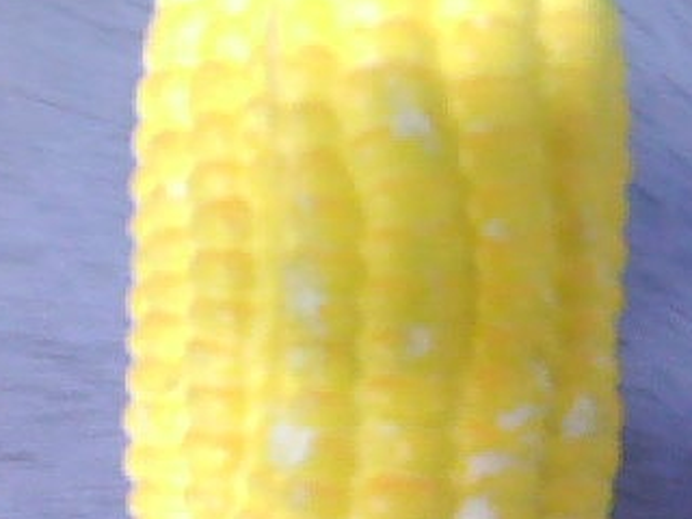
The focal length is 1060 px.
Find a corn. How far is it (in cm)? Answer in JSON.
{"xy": [381, 141], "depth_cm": 9.2}
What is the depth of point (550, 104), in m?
0.098
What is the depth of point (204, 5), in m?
0.101
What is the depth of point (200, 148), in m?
0.098
